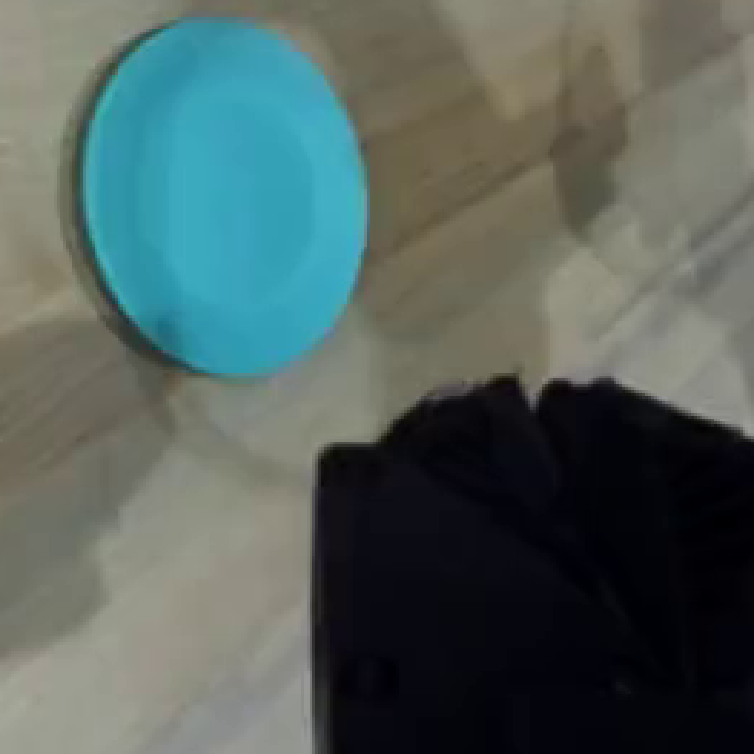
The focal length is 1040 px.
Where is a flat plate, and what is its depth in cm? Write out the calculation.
Pixel: (225, 199)
Edge pixels: (215, 18), (215, 377)
Span in the image = 377 - 18 = 359 px
Physical span ~ 11.4 cm
Distance = focal length * physical span / span in the image = 1040 * 11.4 / 359 = 33.0 cm
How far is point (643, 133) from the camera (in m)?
0.519
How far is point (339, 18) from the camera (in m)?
0.378
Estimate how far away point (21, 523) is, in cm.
29.2
